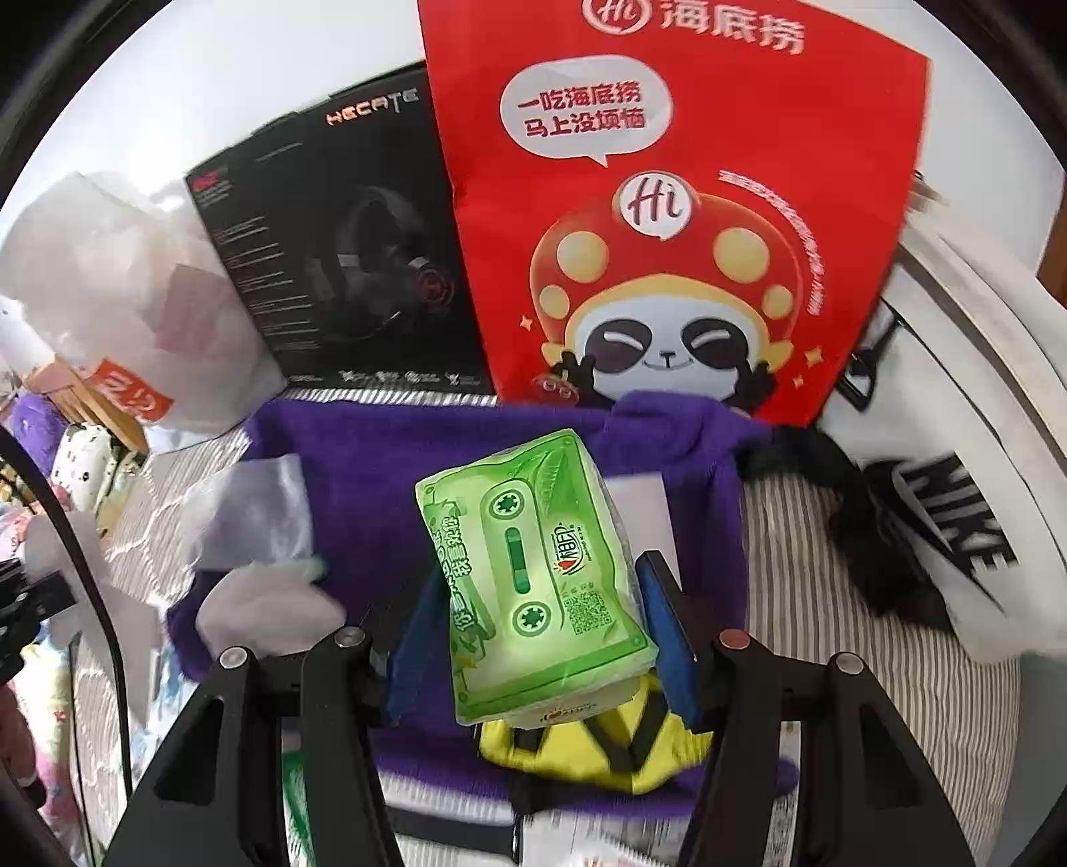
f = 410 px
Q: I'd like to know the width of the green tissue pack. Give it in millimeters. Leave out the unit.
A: 48
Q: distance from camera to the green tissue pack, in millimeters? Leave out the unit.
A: 92
